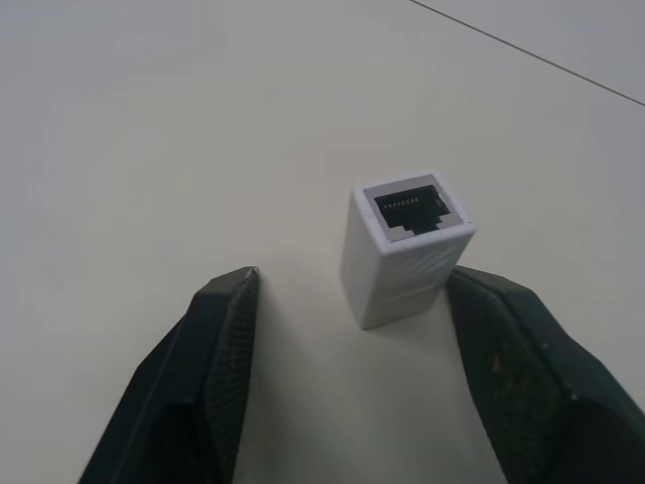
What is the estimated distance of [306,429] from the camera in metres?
0.085

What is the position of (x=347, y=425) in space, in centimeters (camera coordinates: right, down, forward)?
(0.5, 4.0, 8.6)

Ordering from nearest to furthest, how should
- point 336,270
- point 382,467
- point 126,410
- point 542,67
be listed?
point 126,410
point 382,467
point 336,270
point 542,67

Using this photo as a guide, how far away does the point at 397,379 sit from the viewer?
9.2cm

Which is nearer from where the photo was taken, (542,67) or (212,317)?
(212,317)

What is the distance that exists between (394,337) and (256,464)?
0.138ft

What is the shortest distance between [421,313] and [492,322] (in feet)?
0.084

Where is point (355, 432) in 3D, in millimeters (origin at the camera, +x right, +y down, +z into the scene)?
(7, 41, 86)

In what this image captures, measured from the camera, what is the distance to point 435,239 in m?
0.073

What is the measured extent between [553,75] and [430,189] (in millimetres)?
123

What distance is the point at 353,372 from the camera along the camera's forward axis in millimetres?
93

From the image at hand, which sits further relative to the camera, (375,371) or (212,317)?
(375,371)

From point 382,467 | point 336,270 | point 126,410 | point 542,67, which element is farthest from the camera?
point 542,67

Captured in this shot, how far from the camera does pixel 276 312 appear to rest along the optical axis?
10.0 centimetres

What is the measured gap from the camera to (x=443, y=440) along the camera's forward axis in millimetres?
83

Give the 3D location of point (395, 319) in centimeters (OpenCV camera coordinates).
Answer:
(1.8, 1.9, 9.8)

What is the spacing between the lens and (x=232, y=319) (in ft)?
0.234

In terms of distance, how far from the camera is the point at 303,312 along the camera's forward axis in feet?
0.332

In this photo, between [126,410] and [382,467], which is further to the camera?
[382,467]

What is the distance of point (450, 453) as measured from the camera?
81 mm

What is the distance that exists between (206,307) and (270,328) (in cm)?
3.0

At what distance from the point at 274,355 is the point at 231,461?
27 mm

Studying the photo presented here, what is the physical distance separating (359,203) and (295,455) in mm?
54
